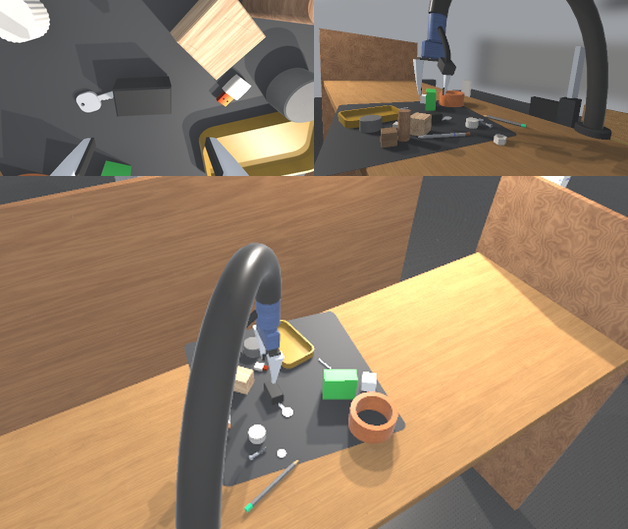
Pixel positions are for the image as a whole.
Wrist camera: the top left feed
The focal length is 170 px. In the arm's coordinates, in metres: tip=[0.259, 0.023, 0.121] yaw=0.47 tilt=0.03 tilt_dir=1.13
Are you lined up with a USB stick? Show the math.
USB stick: pixel (233, 90)
Going straight down, the gripper lands at: (150, 94)
Offset right in the image ≈ 0.079 m
Offset up in the image ≈ -0.005 m, after correcting for the viewing angle (in raw pixels, the point is above the landing spot)
Image right, in the arm's axes = (cos(yaw), sin(yaw)) = (cos(0.47), sin(0.47)) = (0.892, 0.453)
Image up, in the arm's axes = (-sin(yaw), cos(yaw)) = (-0.453, 0.892)
Move = offset right × image right + offset up × image up = 0.079 × (0.892, 0.453) + (-0.005) × (-0.453, 0.892) = (0.073, 0.031) m
Goal = tip + move = (0.259, 0.023) + (0.073, 0.031) = (0.332, 0.054) m
Length of the move = √(0.073² + 0.031²) = 0.079 m
Lined up (within 0.02 m)? 0.079 ≥ 0.02, so no
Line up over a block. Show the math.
Block: pixel (143, 96)
Going straight down, the gripper lands at: (150, 94)
Offset right in the image ≈ -0.006 m
Offset up in the image ≈ -0.001 m
Image right, in the arm's axes = (cos(yaw), sin(yaw)) = (cos(0.47), sin(0.47)) = (0.892, 0.453)
Image up, in the arm's axes = (-sin(yaw), cos(yaw)) = (-0.453, 0.892)
Move = offset right × image right + offset up × image up = -0.006 × (0.892, 0.453) + (-0.001) × (-0.453, 0.892) = (-0.005, -0.004) m
Goal = tip + move = (0.259, 0.023) + (-0.005, -0.004) = (0.254, 0.019) m
Length of the move = √((-0.005)² + (-0.004)²) = 0.006 m
Lined up before moving (within 0.02 m)? 0.006 < 0.02, so yes
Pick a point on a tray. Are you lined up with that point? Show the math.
Tray: pixel (265, 145)
Going straight down, the gripper lands at: (150, 94)
Offset right in the image ≈ 0.139 m
Offset up in the image ≈ -0.085 m
Image right, in the arm's axes = (cos(yaw), sin(yaw)) = (cos(0.47), sin(0.47)) = (0.892, 0.453)
Image up, in the arm's axes = (-sin(yaw), cos(yaw)) = (-0.453, 0.892)
Move = offset right × image right + offset up × image up = 0.139 × (0.892, 0.453) + (-0.085) × (-0.453, 0.892) = (0.162, -0.013) m
Goal = tip + move = (0.259, 0.023) + (0.162, -0.013) = (0.421, 0.010) m
Length of the move = √(0.162² + (-0.013)²) = 0.163 m
Lined up (within 0.02 m)? 0.163 ≥ 0.02, so no
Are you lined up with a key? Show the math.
Key: pixel (92, 101)
Going straight down, the gripper lands at: (150, 94)
Offset right in the image ≈ -0.057 m
Offset up in the image ≈ -0.018 m
Image right, in the arm's axes = (cos(yaw), sin(yaw)) = (cos(0.47), sin(0.47)) = (0.892, 0.453)
Image up, in the arm's axes = (-sin(yaw), cos(yaw)) = (-0.453, 0.892)
Move = offset right × image right + offset up × image up = -0.057 × (0.892, 0.453) + (-0.018) × (-0.453, 0.892) = (-0.043, -0.042) m
Goal = tip + move = (0.259, 0.023) + (-0.043, -0.042) = (0.216, -0.019) m
Length of the move = √((-0.043)² + (-0.042)²) = 0.060 m
Lined up (within 0.02 m)? 0.060 ≥ 0.02, so no
